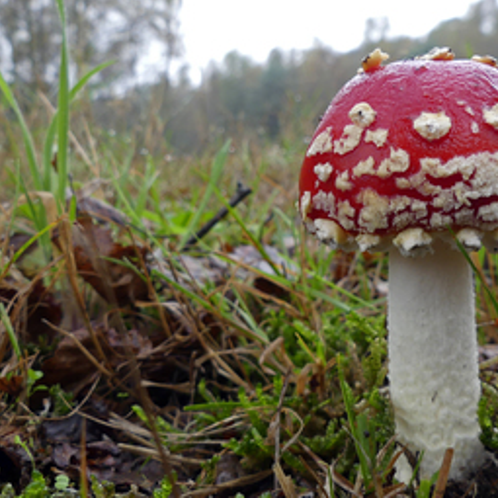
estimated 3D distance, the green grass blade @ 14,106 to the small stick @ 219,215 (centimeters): 10.2
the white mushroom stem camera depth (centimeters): 19.1
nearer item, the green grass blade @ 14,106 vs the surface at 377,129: surface at 377,129
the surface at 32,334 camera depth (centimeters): 23.3
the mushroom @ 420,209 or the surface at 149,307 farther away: surface at 149,307
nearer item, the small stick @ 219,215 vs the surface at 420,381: surface at 420,381
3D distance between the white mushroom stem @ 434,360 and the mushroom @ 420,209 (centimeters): 5.6
